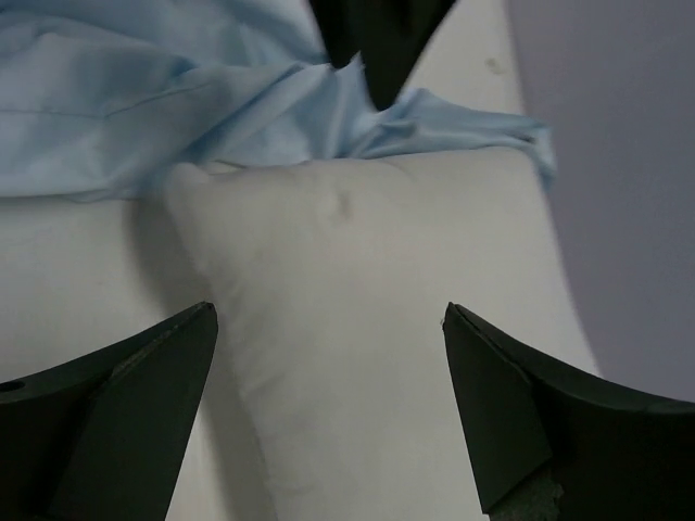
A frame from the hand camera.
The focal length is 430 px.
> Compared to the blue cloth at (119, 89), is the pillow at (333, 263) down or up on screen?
down
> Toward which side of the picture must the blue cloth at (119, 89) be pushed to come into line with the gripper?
right
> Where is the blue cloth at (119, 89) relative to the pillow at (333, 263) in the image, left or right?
left
